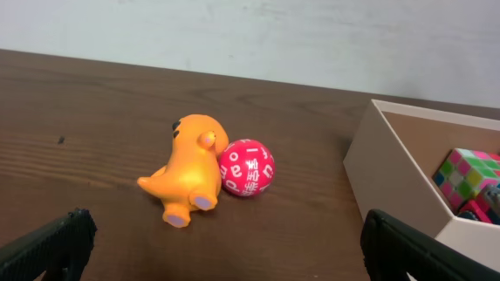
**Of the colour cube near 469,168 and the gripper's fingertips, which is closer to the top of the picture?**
The colour cube near 469,168

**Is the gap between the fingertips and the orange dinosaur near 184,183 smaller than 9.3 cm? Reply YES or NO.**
NO

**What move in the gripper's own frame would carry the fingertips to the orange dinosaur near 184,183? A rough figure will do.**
Left 3 cm; down 9 cm; forward 13 cm

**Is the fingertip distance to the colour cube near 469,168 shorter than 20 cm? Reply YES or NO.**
NO

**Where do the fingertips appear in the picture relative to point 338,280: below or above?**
Above

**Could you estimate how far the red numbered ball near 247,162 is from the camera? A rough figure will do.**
Roughly 29 cm

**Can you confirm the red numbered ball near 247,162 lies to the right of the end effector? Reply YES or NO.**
YES

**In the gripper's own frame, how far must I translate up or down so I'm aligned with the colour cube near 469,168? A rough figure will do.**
Down 12 cm

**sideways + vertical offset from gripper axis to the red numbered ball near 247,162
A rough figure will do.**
Right 2 cm; down 9 cm

